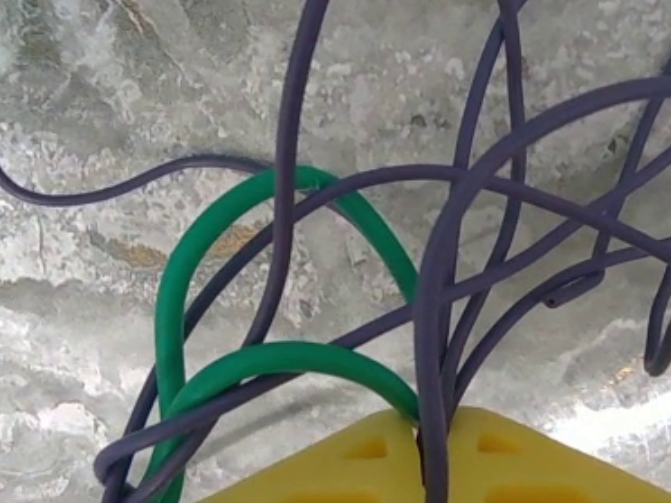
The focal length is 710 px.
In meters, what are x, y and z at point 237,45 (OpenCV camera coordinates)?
(-0.016, -0.034, 0.115)

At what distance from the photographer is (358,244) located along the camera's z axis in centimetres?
12.0

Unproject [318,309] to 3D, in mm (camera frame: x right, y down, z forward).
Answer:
(-3, 10, 126)

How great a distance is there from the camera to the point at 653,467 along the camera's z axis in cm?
11.6

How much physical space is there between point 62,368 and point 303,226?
0.060 meters

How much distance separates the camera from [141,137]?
0.126 meters

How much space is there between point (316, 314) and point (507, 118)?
0.048 meters

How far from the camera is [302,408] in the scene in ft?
0.436

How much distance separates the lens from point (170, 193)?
0.127 m

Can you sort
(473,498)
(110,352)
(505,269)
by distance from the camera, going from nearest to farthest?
(473,498)
(505,269)
(110,352)

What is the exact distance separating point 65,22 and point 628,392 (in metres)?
0.114

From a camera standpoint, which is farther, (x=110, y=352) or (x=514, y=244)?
(x=110, y=352)

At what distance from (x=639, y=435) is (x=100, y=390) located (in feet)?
0.328

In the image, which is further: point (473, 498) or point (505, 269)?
point (505, 269)

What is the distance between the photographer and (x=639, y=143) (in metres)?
0.100

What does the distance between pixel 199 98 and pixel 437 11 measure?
1.69 inches

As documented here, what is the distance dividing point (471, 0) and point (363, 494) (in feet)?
0.231

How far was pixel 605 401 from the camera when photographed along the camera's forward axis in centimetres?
11.5

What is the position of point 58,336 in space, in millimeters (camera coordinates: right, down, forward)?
(-52, 16, 144)

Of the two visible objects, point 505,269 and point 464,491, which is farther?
point 505,269

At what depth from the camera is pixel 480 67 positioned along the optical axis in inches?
4.05

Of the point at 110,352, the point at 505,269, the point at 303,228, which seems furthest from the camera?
the point at 110,352

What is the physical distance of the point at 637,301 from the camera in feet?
0.355
